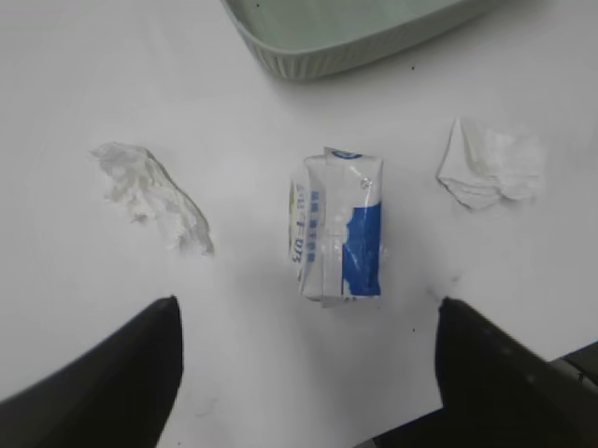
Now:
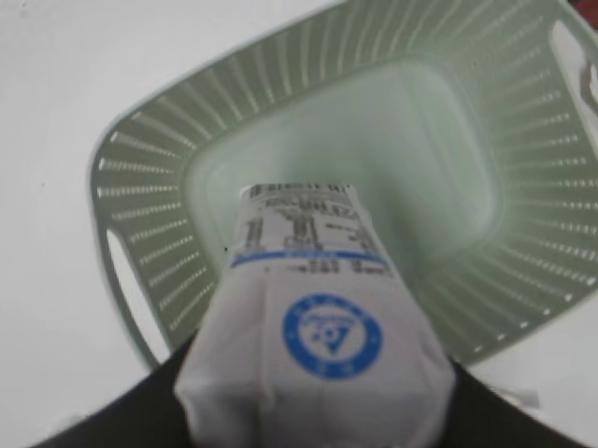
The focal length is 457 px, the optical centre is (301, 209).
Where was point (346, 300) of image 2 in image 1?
moved
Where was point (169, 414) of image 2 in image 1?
on the gripper
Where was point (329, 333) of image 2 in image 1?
moved
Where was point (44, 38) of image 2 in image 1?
out of view
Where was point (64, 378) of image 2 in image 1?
[111, 111]
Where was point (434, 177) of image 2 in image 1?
out of view
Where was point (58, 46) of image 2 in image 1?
out of view
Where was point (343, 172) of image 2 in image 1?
out of view
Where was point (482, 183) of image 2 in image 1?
out of view
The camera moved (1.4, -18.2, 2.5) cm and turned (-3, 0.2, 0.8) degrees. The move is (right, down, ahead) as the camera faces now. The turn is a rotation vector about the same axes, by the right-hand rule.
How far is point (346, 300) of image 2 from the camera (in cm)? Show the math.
In image 1: it moved, so can't triangulate
Depth: about 7.4 cm
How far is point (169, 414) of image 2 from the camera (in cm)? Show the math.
In image 1: it moves with the camera, so can't triangulate
Depth: about 6.9 cm
